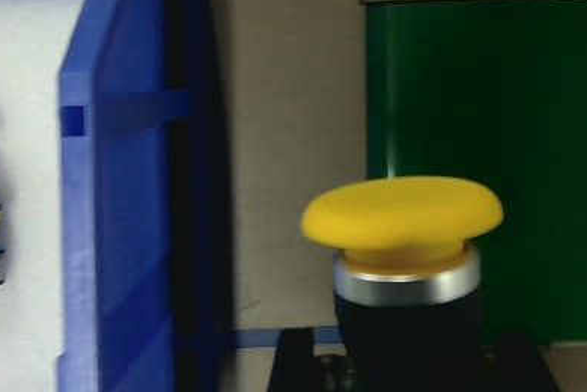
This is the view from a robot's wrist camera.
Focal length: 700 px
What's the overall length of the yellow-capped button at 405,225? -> ~1.7 in
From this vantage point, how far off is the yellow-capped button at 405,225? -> ~5.6 in
